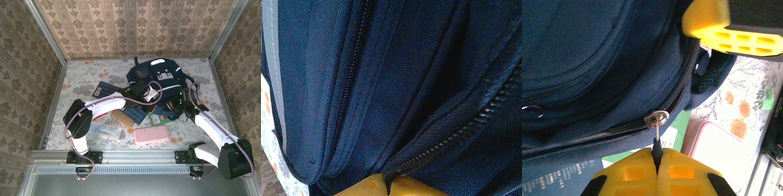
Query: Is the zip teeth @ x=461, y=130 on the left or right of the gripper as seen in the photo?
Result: right
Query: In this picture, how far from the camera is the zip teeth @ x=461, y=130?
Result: 63mm
